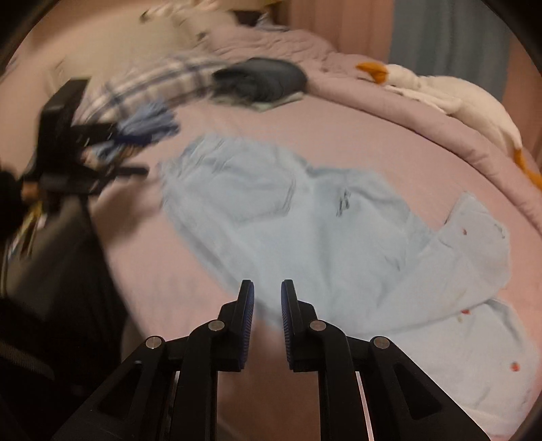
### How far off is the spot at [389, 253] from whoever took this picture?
0.201 m

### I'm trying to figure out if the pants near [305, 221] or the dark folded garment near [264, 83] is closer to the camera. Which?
the pants

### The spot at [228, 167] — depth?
0.306 m

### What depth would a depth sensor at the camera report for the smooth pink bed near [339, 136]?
0.374 m

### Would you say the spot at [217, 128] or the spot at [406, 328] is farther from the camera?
the spot at [217, 128]

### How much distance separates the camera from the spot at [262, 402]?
0.127 m

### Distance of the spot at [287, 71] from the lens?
0.445 m

